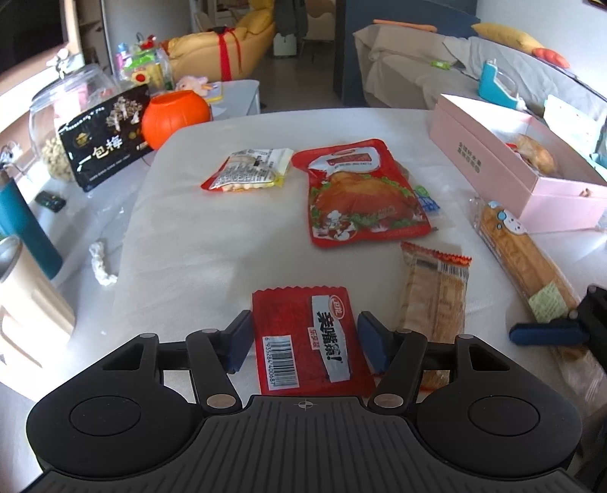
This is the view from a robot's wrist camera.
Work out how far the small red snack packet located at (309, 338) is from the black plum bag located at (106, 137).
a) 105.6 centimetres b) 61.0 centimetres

b) 61.0 centimetres

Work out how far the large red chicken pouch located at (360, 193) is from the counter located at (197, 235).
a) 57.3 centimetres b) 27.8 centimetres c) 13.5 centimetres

c) 13.5 centimetres

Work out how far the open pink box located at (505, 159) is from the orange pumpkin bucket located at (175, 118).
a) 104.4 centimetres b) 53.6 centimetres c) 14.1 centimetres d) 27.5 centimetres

b) 53.6 centimetres

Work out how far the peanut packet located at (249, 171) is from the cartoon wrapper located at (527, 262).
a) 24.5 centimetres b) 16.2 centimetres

a) 24.5 centimetres

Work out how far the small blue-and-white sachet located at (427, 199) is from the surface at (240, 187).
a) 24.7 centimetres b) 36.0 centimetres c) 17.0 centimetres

c) 17.0 centimetres

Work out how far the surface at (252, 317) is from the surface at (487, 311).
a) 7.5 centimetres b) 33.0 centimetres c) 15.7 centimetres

c) 15.7 centimetres

